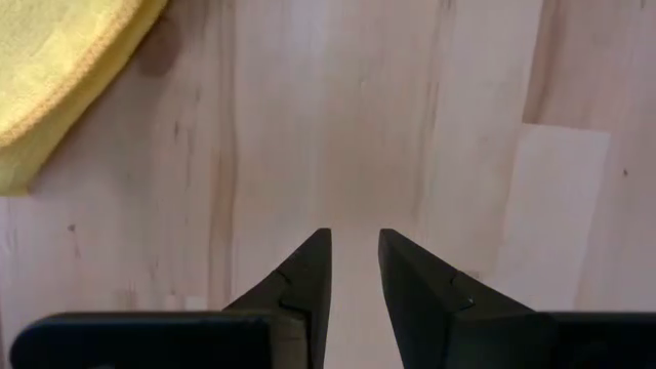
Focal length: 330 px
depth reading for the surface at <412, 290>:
3.0 inches
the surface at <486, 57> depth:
5.6 inches
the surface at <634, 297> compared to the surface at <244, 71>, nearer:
the surface at <244, 71>
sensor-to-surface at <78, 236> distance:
5.6 inches
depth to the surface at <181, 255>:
5.8 inches
